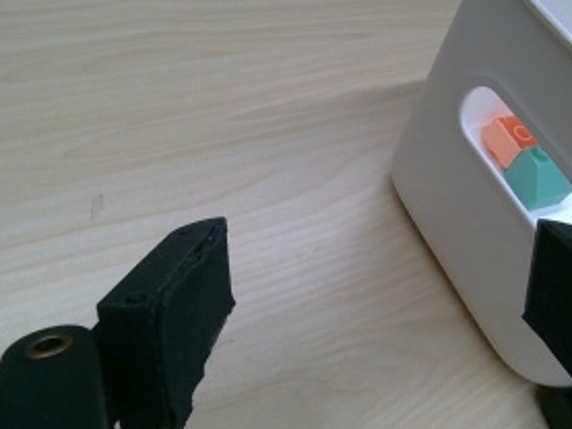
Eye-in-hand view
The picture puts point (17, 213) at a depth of 9.6 inches.
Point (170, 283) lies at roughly 3.0 inches from the camera.
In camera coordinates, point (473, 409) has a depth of 8.4 inches.
